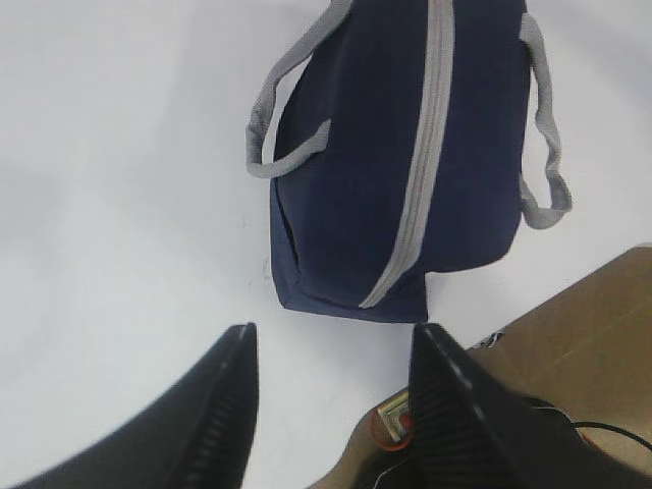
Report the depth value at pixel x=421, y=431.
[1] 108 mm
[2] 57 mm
[1] 108 mm
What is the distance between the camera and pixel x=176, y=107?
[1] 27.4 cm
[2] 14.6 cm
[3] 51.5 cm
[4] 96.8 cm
[3] 51.5 cm
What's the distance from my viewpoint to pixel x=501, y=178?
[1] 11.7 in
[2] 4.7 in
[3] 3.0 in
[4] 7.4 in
[1] 11.7 in
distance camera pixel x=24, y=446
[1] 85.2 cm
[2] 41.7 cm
[2] 41.7 cm
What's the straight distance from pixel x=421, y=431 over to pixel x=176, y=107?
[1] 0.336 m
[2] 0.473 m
[2] 0.473 m
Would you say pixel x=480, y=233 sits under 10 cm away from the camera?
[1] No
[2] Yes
[1] No
